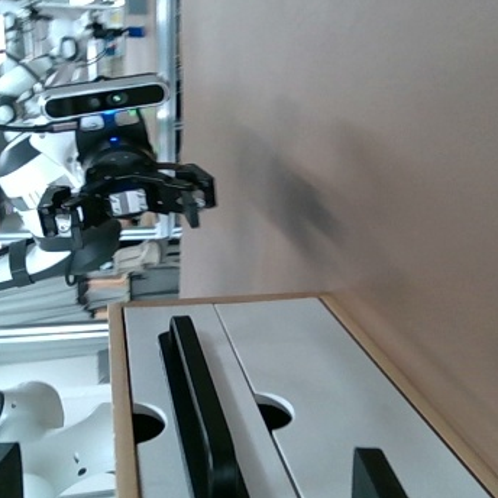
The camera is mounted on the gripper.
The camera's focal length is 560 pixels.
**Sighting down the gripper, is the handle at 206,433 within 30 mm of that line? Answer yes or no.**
no

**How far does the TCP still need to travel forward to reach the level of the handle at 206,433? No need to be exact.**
approximately 109 mm

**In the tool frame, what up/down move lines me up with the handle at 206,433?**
42 mm down

